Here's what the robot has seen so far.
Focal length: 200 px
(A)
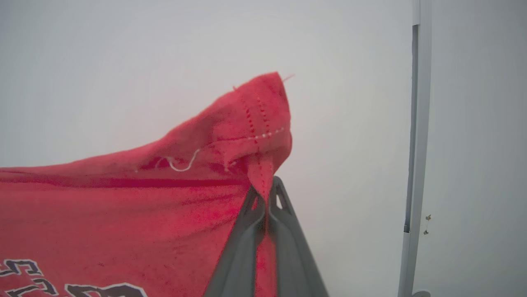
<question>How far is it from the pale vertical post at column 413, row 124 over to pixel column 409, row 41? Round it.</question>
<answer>Around 13 centimeters, point to point.</answer>
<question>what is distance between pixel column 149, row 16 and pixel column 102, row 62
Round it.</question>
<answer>Looks like 13 centimeters.</answer>
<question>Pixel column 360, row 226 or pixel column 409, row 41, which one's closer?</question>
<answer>It's pixel column 409, row 41.</answer>
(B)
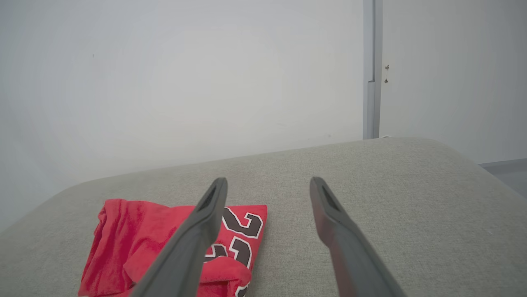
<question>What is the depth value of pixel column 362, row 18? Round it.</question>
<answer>The depth is 51 centimeters.</answer>
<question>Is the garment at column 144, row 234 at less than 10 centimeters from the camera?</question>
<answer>no</answer>
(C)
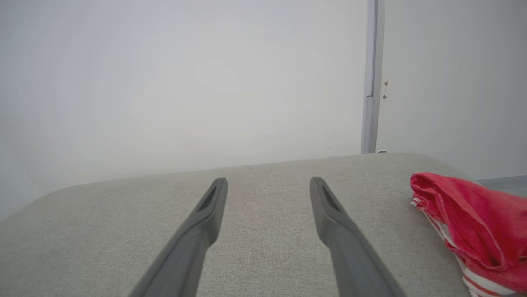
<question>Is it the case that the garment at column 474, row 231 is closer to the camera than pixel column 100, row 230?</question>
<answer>yes</answer>
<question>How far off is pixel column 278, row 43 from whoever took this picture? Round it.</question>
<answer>54 centimeters.</answer>
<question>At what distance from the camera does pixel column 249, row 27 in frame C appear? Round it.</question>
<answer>Somewhere near 53 centimeters.</answer>
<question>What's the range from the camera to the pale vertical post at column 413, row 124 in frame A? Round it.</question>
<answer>Around 33 centimeters.</answer>
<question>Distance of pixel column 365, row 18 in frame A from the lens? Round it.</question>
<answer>It's 30 centimeters away.</answer>
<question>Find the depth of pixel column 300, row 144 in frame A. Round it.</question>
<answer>Estimated at 34 centimeters.</answer>
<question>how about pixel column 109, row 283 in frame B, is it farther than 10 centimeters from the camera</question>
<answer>yes</answer>
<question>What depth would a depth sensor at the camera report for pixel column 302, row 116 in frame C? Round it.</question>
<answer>62 centimeters or so.</answer>
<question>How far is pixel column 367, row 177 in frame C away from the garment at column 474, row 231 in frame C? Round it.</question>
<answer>Approximately 18 centimeters.</answer>
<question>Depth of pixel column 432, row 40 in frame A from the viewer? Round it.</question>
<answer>Looks like 32 centimeters.</answer>
